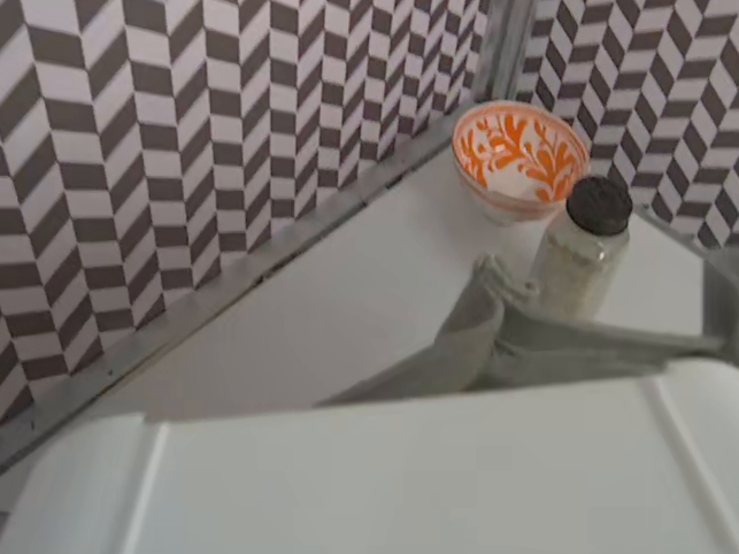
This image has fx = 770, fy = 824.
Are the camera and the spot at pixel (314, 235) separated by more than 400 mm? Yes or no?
Yes.
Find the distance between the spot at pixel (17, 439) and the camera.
492 mm.
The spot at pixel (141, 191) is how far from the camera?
464 mm.
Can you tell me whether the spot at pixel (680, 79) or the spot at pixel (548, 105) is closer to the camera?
The spot at pixel (680, 79).
